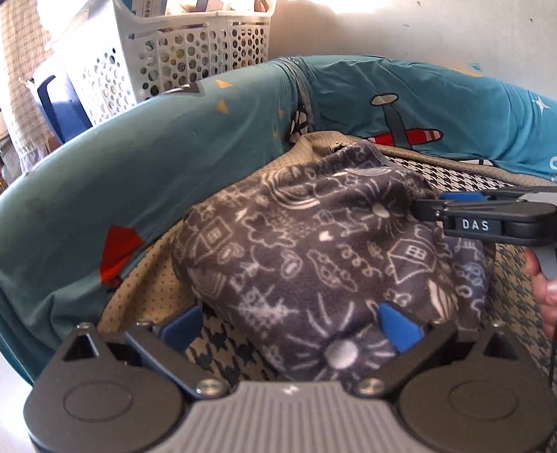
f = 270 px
distance camera pixel (x=490, y=310)
(Unit: centimetres) Number only.
19.8

As seen in the photo, which lies farther from the camera: pixel (x=448, y=187) or pixel (x=424, y=191)?
pixel (x=448, y=187)

Next: depth of pixel (x=214, y=35) minus depth of pixel (x=270, y=298). (Unit: centimetres) Number only.
21.0

How far is pixel (x=343, y=140) from where the picture was taken in centimetres? Number only.
45.0

Distance of pixel (x=396, y=40) from the lens in centimetres? Number only.
44.5

